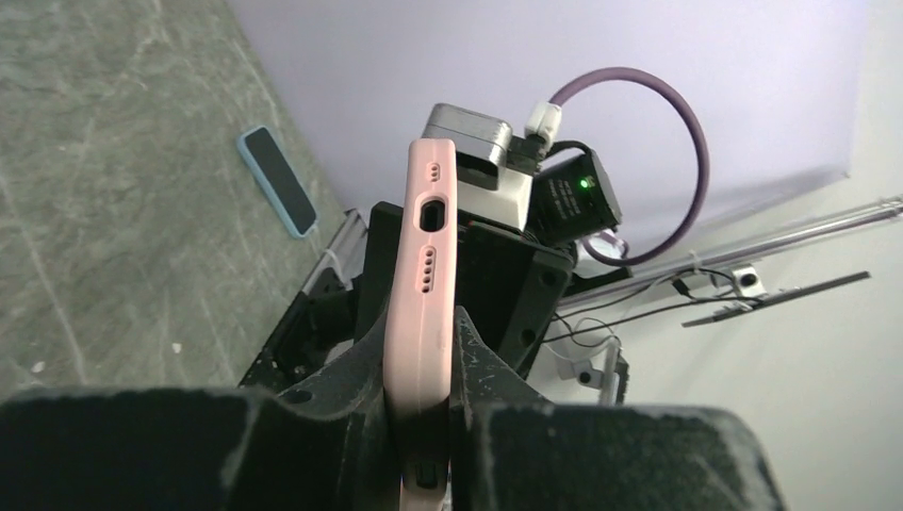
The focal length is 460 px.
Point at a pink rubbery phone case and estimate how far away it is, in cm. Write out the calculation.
Location: (422, 300)
Opposite edges: (387, 322), (453, 325)
Apparent size = √((453 - 387)² + (325 - 322)²) = 66 px
Actual size ≈ 1.3 cm
Distance = focal length · actual size / apparent size = 460 · 1.3 / 66 = 9.1 cm
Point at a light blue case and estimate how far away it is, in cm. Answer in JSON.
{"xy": [261, 180], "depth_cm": 58.7}
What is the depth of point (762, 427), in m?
1.208
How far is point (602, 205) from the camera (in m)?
0.295
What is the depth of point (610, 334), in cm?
90.1
